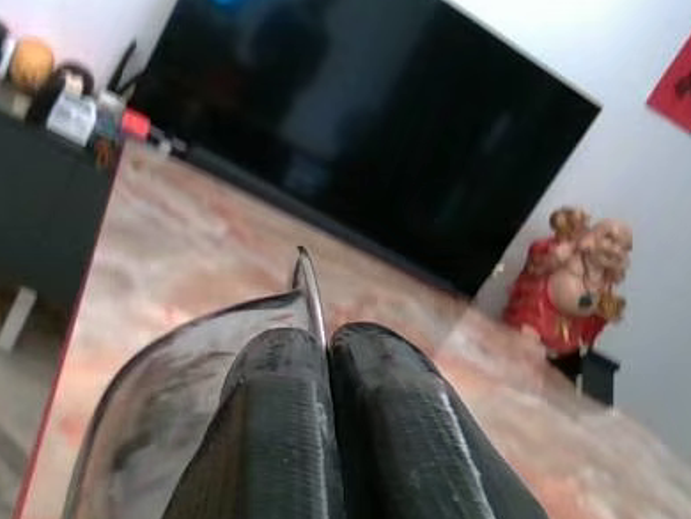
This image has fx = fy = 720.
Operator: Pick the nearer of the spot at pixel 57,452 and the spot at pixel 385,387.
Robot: the spot at pixel 385,387
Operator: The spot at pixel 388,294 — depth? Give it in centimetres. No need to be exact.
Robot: around 96 cm
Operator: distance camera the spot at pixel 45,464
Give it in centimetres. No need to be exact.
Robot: around 29 cm
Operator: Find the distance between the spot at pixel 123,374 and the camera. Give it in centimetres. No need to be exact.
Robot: around 14 cm
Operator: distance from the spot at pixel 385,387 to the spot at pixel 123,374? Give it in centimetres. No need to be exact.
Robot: around 9 cm
